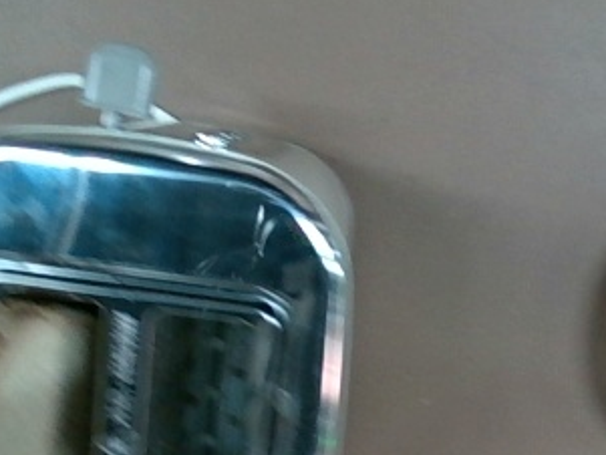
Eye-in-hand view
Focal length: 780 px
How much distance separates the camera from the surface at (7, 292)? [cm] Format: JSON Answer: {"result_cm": 27.4}
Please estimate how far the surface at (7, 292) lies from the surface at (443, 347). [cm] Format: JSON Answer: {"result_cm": 26.3}
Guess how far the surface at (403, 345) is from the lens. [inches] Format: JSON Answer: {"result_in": 18.0}
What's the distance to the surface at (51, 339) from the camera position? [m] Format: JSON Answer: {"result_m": 0.269}
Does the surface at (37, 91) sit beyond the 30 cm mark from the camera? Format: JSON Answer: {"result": true}
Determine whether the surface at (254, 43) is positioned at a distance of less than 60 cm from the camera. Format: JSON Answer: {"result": true}
